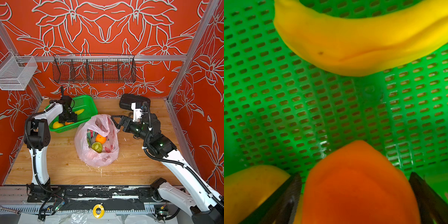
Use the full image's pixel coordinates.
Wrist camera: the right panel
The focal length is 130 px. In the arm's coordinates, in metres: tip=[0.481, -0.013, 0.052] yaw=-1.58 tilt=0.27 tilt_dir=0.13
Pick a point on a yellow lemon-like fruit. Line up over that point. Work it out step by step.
Yellow lemon-like fruit: at (235, 193)
Spot straight below the gripper: (353, 154)
Gap right in the picture: about -0.094 m
Gap up in the picture: about -0.015 m
Picture right, in the arm's axes = (cos(yaw), sin(yaw)) = (cos(-1.58), sin(-1.58)) = (-0.009, -1.000)
Picture up, in the arm's axes = (-sin(yaw), cos(yaw)) = (1.000, -0.009)
Move = gap right * picture right + gap up * picture up = -0.094 * (-0.009, -1.000) + (-0.015) * (1.000, -0.009) = (-0.014, 0.094) m
Target = tip + move = (0.481, -0.013) + (-0.014, 0.094) = (0.467, 0.081) m
Distance to move = sqrt((-0.014)^2 + 0.094^2) = 0.095 m
Already lined up (within 0.02 m)? 0.095 >= 0.02, so no
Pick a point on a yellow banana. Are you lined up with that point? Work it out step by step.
Yellow banana: at (365, 44)
Spot straight below the gripper: (353, 154)
Gap right in the picture: about 0.008 m
Gap up in the picture: about 0.089 m
Picture right, in the arm's axes = (cos(yaw), sin(yaw)) = (cos(-1.58), sin(-1.58)) = (-0.009, -1.000)
Picture up, in the arm's axes = (-sin(yaw), cos(yaw)) = (1.000, -0.009)
Move = gap right * picture right + gap up * picture up = 0.008 * (-0.009, -1.000) + 0.089 * (1.000, -0.009) = (0.089, -0.009) m
Target = tip + move = (0.481, -0.013) + (0.089, -0.009) = (0.570, -0.022) m
Distance to move = sqrt(0.089^2 + (-0.009)^2) = 0.089 m
Lined up (within 0.02 m)? 0.089 >= 0.02, so no
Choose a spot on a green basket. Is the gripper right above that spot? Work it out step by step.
Green basket: at (287, 97)
Spot straight below the gripper: (353, 154)
Gap right in the picture: about -0.061 m
Gap up in the picture: about 0.054 m
Picture right, in the arm's axes = (cos(yaw), sin(yaw)) = (cos(-1.58), sin(-1.58)) = (-0.009, -1.000)
Picture up, in the arm's axes = (-sin(yaw), cos(yaw)) = (1.000, -0.009)
Move = gap right * picture right + gap up * picture up = -0.061 * (-0.009, -1.000) + 0.054 * (1.000, -0.009) = (0.055, 0.061) m
Target = tip + move = (0.481, -0.013) + (0.055, 0.061) = (0.536, 0.048) m
Distance to move = sqrt(0.055^2 + 0.061^2) = 0.082 m
Lined up (within 0.02 m)? 0.082 >= 0.02, so no
